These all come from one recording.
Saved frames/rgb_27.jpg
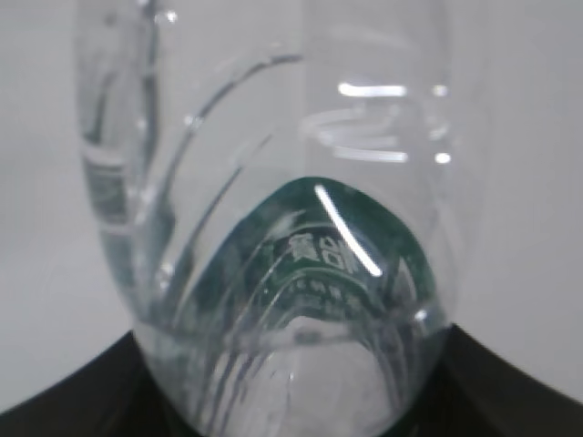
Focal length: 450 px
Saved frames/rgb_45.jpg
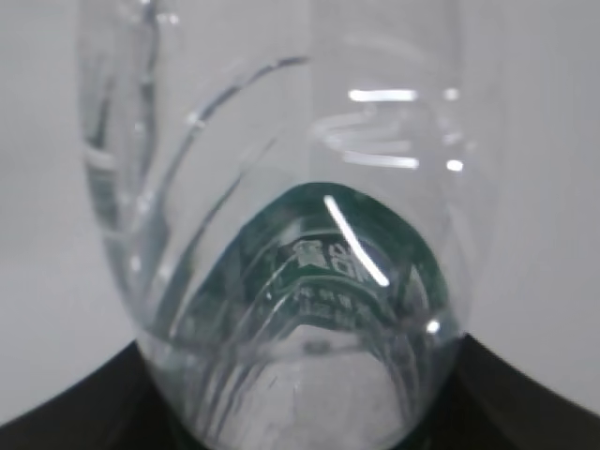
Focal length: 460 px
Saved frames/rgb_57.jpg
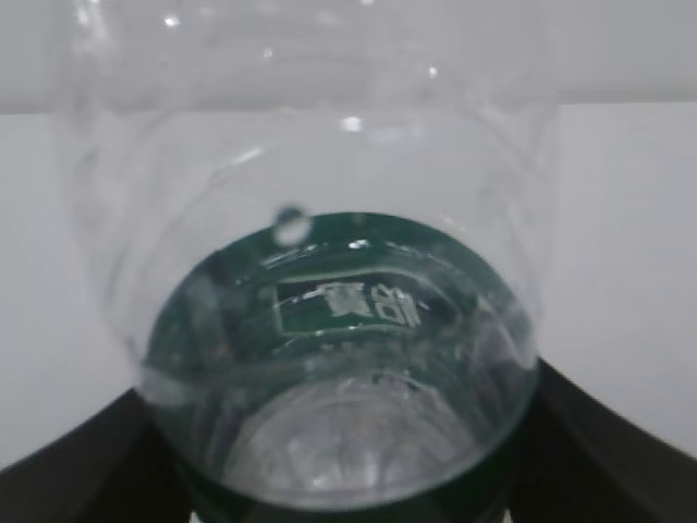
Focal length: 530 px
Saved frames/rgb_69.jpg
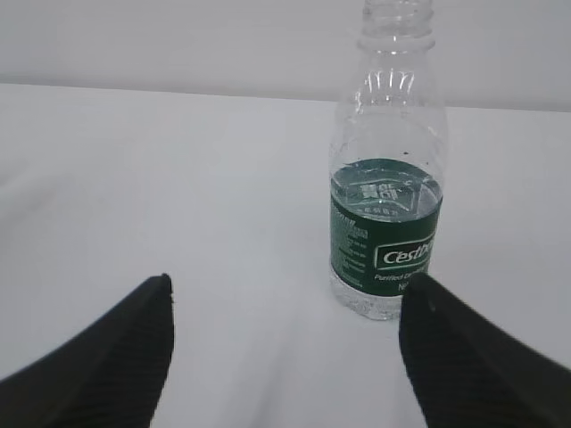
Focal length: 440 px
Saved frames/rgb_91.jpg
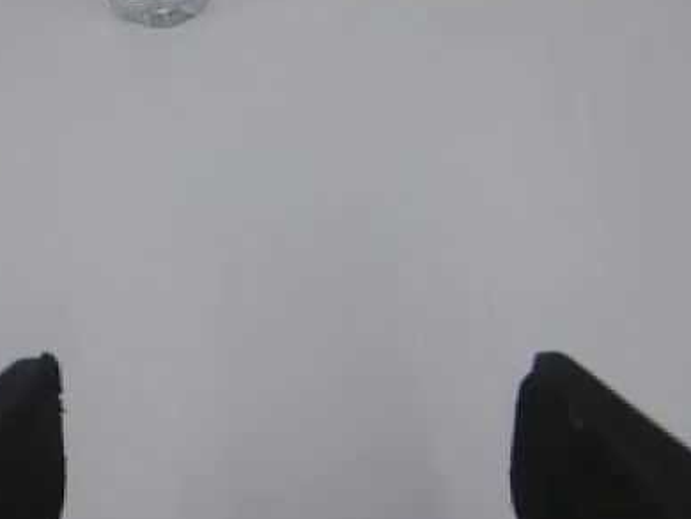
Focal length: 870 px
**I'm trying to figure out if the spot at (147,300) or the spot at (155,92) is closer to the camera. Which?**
spot at (147,300)

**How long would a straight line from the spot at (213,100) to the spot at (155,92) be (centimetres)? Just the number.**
3.2

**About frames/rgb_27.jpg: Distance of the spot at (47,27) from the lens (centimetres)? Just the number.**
30.6

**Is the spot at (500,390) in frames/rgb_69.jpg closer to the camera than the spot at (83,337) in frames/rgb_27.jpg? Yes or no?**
yes

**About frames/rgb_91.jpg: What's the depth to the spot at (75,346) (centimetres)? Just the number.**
36.2

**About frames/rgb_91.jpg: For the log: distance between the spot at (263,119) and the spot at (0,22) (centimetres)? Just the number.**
16.8

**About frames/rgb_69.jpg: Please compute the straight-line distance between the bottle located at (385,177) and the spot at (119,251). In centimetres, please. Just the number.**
21.9

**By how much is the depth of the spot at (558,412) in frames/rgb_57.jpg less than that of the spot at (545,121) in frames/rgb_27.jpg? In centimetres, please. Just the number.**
22.0

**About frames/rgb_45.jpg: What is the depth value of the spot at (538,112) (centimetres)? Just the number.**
34.4

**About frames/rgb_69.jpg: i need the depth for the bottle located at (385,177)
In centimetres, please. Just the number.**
20.9

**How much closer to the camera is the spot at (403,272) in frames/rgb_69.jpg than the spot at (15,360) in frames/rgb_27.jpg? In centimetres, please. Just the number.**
7.5

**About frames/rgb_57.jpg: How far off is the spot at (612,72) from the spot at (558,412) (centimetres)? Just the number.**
31.9

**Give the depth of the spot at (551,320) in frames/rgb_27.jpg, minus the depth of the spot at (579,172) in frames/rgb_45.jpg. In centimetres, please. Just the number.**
-5.2

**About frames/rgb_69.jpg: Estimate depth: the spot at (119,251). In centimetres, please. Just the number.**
33.2

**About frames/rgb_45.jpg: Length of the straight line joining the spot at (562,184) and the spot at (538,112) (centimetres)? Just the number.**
5.6

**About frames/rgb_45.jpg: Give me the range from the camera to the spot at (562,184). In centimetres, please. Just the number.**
34.7

